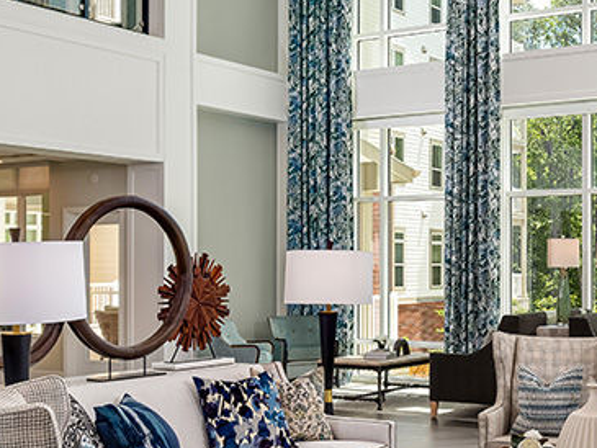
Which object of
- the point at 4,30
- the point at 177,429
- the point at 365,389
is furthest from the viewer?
the point at 365,389

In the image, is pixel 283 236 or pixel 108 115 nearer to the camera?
pixel 108 115

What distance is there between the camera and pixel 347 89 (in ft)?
38.8

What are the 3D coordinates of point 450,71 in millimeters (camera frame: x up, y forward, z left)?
(1597, 10765, -1586)

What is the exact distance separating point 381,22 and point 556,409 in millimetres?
7187

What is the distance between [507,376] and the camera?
6.01 metres

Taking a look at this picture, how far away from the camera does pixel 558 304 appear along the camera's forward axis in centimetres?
1048

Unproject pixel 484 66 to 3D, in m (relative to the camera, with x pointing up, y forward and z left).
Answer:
(1.62, 10.54, -1.91)

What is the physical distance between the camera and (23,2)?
30.4ft

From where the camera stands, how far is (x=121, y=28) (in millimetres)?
10240

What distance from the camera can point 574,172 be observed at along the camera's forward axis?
10.5 m

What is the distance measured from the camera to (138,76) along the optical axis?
10.3m

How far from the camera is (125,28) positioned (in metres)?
10.4

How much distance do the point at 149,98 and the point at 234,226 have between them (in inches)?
79.0

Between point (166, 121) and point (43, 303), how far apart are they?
675cm

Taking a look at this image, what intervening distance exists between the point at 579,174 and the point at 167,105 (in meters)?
4.25

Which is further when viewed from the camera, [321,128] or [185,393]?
[321,128]

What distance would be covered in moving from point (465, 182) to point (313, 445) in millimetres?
5677

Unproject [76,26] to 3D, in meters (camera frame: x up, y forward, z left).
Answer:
(1.78, 9.69, 1.99)

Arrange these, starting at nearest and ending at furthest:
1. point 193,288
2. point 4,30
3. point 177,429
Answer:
1. point 177,429
2. point 193,288
3. point 4,30

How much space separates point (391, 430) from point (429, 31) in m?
6.88

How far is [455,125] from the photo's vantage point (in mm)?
10681

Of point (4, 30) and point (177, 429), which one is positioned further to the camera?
point (4, 30)
